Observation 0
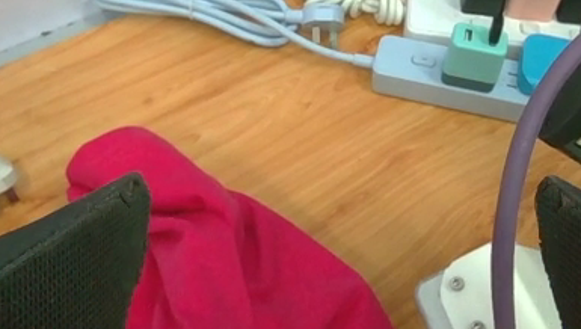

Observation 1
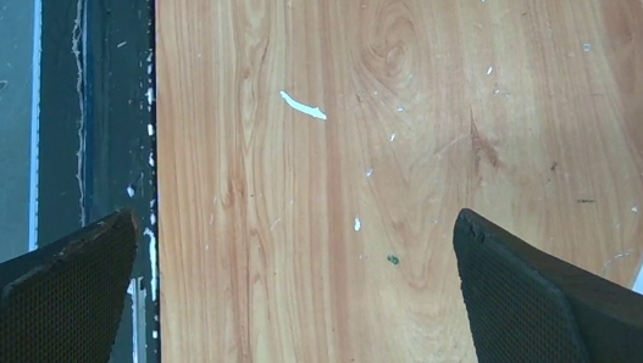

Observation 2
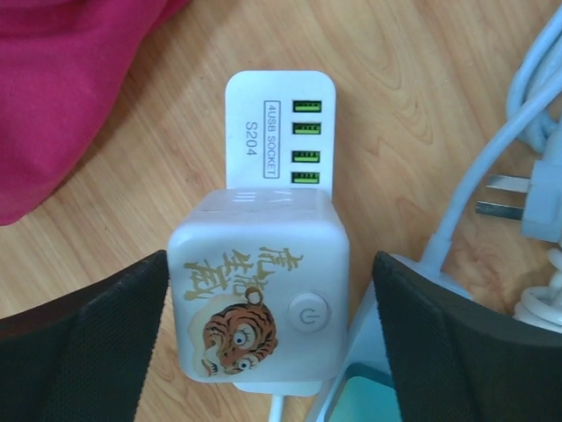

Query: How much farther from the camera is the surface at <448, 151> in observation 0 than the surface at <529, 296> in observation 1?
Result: 396 mm
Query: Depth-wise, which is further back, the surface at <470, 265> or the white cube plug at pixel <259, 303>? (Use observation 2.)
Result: the surface at <470, 265>
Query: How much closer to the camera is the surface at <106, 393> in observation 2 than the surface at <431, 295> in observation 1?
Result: 145 mm
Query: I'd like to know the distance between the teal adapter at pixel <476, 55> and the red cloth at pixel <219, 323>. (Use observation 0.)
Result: 264 mm
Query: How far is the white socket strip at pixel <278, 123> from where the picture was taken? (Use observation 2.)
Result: 166 mm
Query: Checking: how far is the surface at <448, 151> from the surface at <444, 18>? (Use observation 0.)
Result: 118 mm
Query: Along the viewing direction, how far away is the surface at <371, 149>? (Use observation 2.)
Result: 194 mm
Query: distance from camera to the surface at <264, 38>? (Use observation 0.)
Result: 541 mm
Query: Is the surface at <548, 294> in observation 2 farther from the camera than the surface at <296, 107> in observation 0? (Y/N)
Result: N
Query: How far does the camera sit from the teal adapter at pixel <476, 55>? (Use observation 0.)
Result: 458 mm
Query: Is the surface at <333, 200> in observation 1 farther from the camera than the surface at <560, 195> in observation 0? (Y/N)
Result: Y
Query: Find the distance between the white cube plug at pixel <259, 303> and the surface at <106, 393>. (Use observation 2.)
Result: 47 mm
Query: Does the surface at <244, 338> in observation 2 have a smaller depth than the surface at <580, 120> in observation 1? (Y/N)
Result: Y
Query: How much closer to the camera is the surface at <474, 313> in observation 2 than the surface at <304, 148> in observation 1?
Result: 198 mm
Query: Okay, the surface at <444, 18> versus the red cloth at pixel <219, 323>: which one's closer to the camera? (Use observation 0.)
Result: the red cloth at pixel <219, 323>
